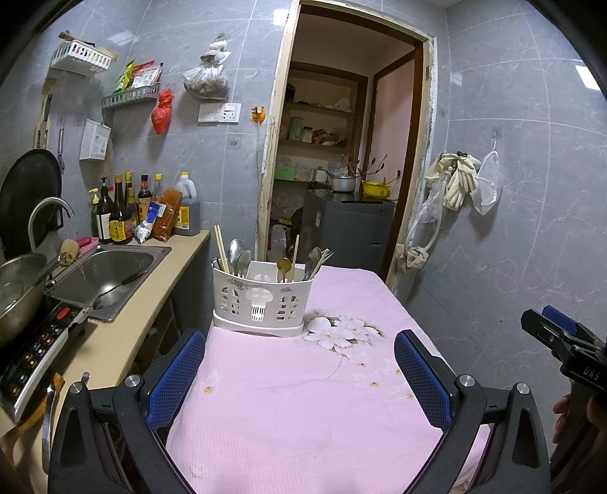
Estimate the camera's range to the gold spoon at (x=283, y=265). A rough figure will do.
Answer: 45 centimetres
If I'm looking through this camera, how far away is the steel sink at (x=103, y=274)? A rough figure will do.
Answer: 65 centimetres
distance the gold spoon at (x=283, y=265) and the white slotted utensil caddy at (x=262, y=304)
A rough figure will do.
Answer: 9 centimetres
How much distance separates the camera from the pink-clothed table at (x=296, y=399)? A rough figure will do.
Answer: 32 centimetres
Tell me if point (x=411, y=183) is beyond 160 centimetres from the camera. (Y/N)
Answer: N
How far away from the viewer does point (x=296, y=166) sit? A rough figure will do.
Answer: 213 centimetres
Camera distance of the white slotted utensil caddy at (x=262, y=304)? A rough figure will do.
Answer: 42 centimetres
